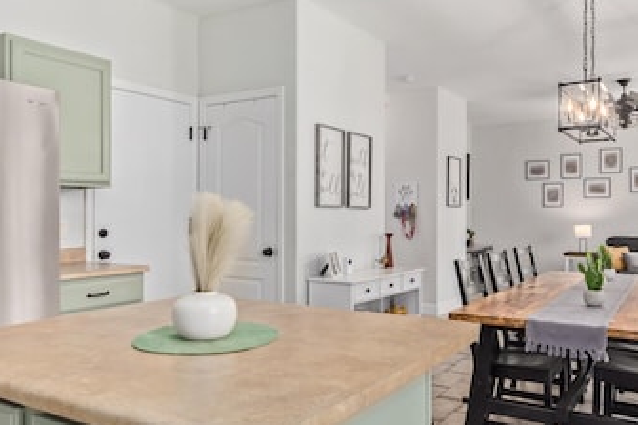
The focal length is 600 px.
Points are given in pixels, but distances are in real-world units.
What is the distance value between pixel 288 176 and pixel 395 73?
2550mm

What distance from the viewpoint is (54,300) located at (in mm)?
2847

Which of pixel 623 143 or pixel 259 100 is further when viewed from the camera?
pixel 623 143

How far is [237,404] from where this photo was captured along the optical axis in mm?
957

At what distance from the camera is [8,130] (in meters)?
2.66

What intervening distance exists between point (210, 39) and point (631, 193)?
660 cm

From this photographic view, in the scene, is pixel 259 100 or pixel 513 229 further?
pixel 513 229

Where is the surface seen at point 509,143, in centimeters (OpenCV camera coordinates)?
(302, -109, 925)

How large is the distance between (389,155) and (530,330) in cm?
449

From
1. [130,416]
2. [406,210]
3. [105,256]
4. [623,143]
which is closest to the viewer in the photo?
[130,416]

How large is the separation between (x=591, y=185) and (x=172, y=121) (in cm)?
666

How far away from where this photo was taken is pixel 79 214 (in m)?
3.71

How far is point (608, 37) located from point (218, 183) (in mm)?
3349

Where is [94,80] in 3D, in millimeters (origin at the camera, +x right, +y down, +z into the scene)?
(-1257, -743, 3461)

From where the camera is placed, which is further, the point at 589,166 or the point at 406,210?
the point at 589,166

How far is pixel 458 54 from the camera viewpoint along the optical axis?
5350mm

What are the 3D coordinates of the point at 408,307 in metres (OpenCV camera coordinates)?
(0.75, 0.78, 4.91)

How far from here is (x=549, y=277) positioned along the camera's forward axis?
441cm

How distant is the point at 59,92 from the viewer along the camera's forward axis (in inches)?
129

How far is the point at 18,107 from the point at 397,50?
343cm

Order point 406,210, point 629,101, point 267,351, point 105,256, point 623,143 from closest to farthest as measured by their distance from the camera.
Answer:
point 267,351, point 105,256, point 629,101, point 406,210, point 623,143

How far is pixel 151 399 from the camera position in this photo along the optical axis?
0.99 metres

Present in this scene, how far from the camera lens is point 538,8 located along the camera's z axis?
4093 millimetres
